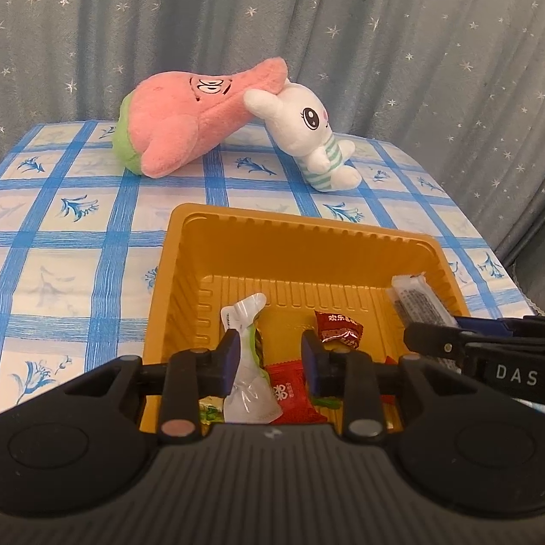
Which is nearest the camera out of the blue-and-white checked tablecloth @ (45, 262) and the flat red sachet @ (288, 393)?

flat red sachet

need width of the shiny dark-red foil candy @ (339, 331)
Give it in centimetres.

2.5

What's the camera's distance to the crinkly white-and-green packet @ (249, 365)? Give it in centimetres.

22.6

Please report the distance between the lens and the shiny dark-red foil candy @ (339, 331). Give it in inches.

10.7

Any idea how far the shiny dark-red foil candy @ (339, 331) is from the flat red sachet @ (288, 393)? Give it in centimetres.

7.8

